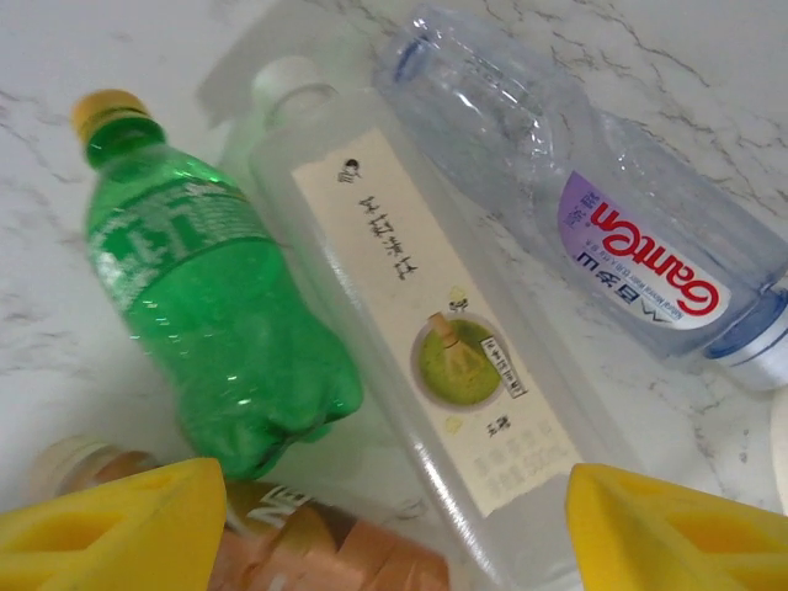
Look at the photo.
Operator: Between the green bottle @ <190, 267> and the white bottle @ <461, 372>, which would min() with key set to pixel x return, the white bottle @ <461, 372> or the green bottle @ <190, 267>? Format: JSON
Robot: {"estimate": "the green bottle"}
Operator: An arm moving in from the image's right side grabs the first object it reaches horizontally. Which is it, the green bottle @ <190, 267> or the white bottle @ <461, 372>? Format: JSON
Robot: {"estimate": "the white bottle"}
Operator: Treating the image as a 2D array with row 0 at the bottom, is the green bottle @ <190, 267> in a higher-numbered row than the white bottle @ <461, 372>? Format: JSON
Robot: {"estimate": "yes"}
